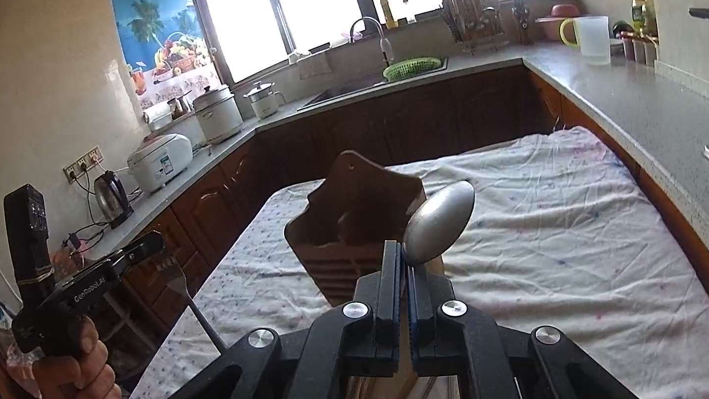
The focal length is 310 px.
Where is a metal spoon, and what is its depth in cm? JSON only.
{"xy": [440, 222], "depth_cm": 10.9}
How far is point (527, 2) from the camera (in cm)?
146.4
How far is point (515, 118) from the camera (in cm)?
131.6
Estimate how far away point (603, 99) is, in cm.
56.8
